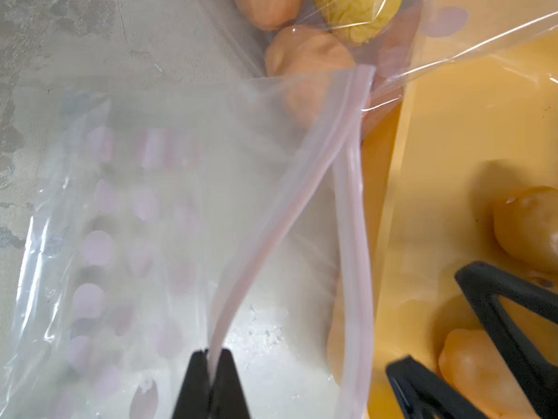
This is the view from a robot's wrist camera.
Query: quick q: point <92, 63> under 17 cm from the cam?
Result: nope
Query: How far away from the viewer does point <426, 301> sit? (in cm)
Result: approximately 34.3 cm
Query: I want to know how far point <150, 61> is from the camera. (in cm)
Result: approximately 24.2 cm
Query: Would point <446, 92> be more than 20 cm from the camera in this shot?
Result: yep
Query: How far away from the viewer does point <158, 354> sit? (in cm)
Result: approximately 25.0 cm
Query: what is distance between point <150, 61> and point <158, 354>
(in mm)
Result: approximately 230 mm
